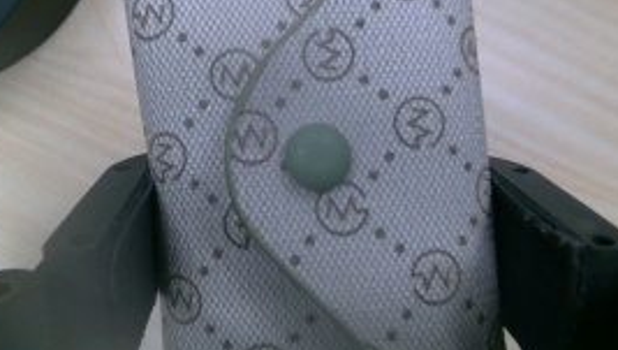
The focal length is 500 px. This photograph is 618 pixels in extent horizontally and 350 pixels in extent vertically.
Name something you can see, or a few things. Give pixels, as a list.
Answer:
- grey patterned key pouch (325, 181)

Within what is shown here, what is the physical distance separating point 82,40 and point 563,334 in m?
0.164

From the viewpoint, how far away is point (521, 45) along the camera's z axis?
172mm

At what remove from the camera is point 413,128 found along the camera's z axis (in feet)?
0.249

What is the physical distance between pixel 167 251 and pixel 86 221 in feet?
0.048

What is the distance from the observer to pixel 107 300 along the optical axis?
67 mm

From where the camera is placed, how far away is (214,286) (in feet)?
0.257

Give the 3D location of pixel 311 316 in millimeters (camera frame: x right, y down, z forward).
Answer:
(0, 22, 79)

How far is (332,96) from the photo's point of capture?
0.242 feet

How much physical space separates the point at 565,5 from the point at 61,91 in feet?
0.572

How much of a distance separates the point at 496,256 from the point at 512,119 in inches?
4.08

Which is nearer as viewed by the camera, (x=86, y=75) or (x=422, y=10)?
(x=422, y=10)

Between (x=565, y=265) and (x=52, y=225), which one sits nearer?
(x=565, y=265)

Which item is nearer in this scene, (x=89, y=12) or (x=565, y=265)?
(x=565, y=265)

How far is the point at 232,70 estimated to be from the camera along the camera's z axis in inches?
2.97

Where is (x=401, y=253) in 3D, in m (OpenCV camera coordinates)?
(0.014, 0.012, 0.077)

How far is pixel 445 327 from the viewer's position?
0.080m

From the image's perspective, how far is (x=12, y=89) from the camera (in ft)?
0.559
